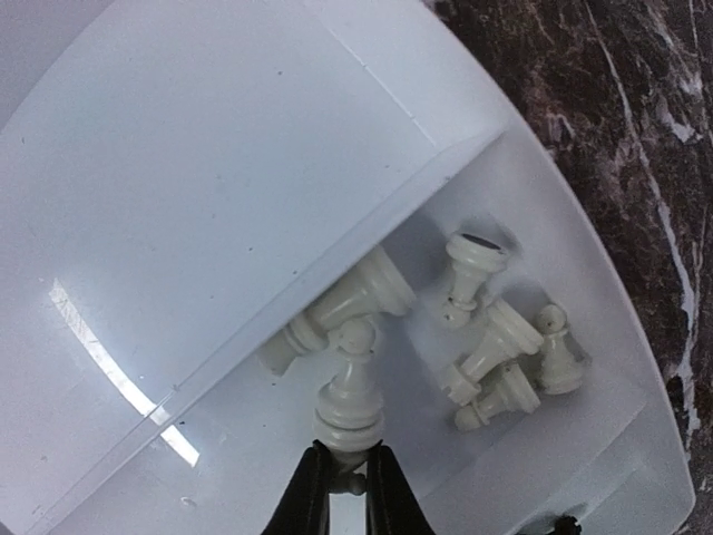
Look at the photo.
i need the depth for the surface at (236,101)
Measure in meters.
0.085 m
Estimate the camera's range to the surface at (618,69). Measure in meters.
0.094 m
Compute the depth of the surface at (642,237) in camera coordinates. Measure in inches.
4.1 in
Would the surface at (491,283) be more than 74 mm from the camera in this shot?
Yes
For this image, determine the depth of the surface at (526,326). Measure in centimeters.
8.8 cm
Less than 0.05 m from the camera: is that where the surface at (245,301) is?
No
